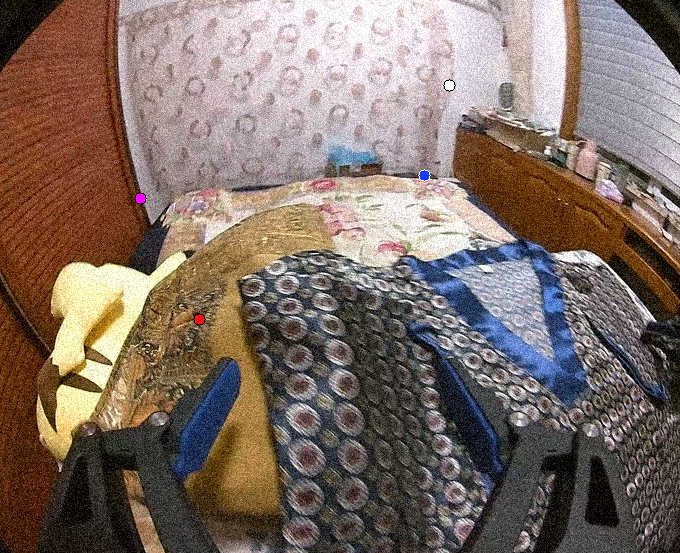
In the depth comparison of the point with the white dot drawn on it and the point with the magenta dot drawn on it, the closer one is the point with the magenta dot drawn on it.
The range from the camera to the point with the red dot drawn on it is 19.7cm.
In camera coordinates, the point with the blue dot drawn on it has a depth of 195.7cm.
